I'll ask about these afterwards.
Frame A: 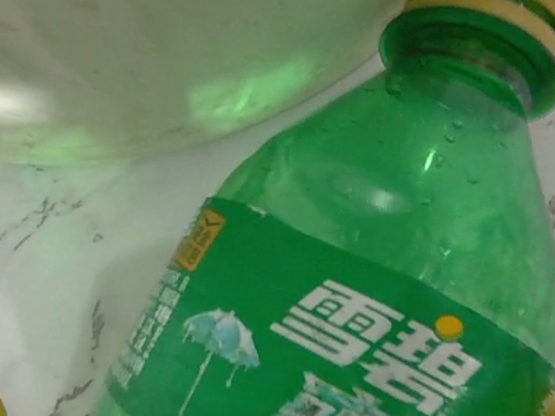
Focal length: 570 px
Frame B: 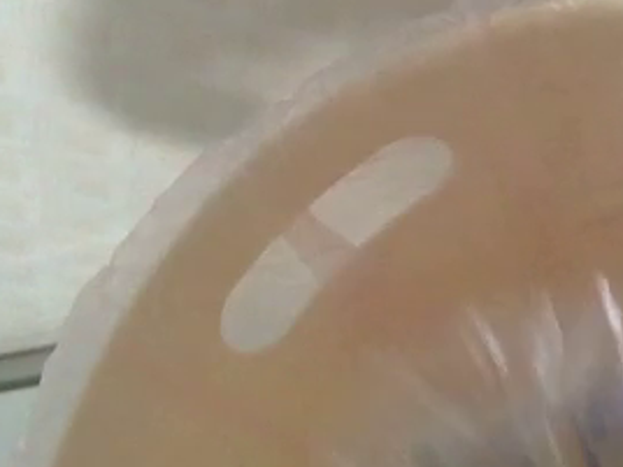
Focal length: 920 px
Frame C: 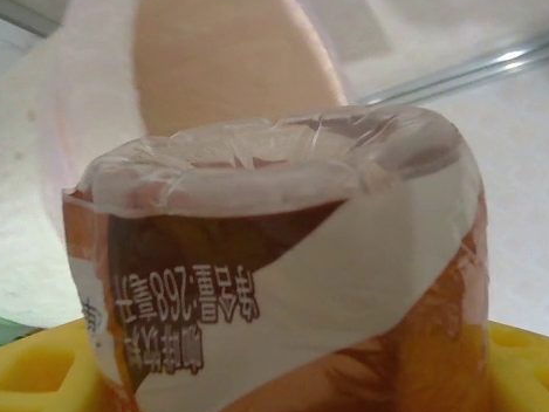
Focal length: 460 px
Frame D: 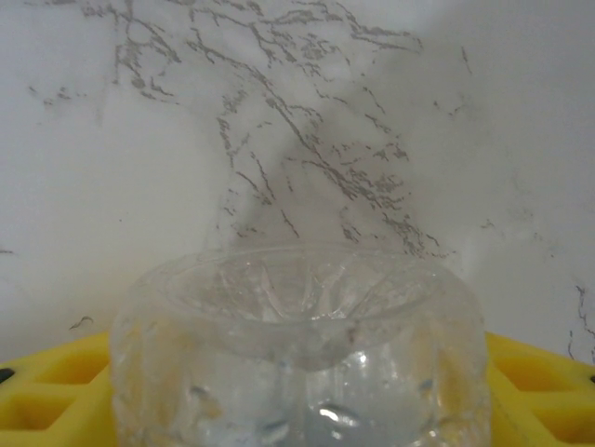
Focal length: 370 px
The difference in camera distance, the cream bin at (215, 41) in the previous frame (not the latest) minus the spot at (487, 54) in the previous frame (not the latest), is -28.2 cm.
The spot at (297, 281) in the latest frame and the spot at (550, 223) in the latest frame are 9.1 cm apart.
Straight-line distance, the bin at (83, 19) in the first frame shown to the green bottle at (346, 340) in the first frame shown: 5.3 cm.
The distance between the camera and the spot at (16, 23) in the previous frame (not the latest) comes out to 50.3 cm.
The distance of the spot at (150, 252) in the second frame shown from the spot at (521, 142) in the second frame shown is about 11.2 cm.
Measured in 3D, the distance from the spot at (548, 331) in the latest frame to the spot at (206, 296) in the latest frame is 12.2 cm.
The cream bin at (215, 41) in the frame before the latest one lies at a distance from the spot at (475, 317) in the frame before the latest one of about 38.8 cm.
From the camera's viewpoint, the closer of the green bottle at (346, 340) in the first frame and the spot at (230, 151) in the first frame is the green bottle at (346, 340) in the first frame.
